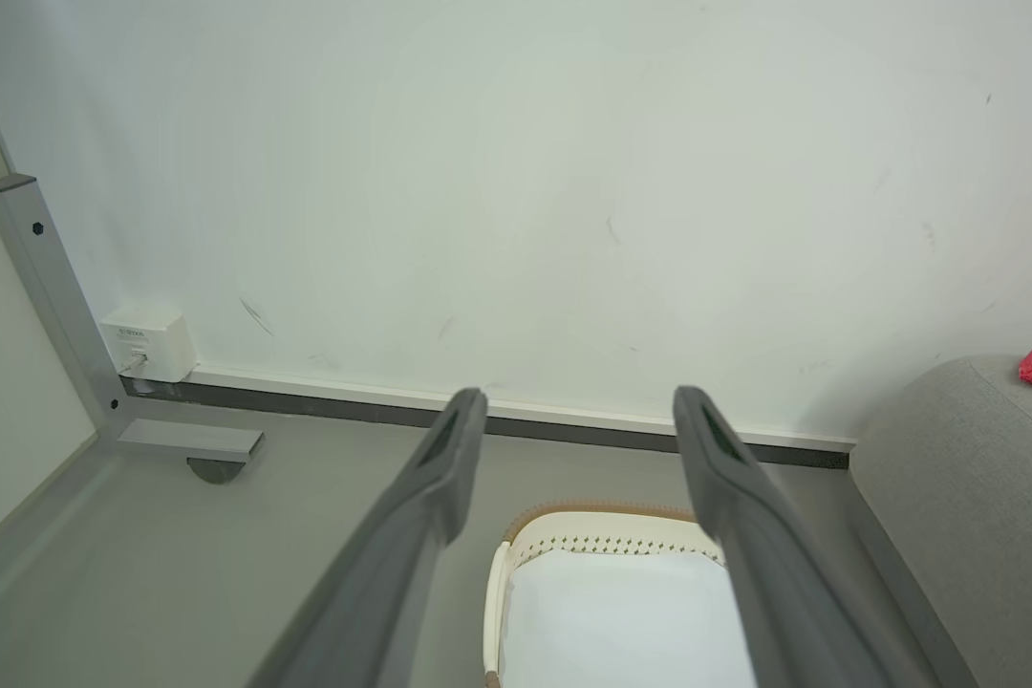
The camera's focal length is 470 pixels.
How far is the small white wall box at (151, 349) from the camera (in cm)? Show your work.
Actual span ≈ 10.9 cm
Edges: (136, 305), (162, 381)
Apparent span = sqrt((162 - 136)^2 + (381 - 305)^2) = 80 px
Distance = focal length * actual span / apparent span = 470 * 10.9 / 80 = 64.0 cm
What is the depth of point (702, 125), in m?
0.532
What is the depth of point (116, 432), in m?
0.554
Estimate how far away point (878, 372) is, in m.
0.739
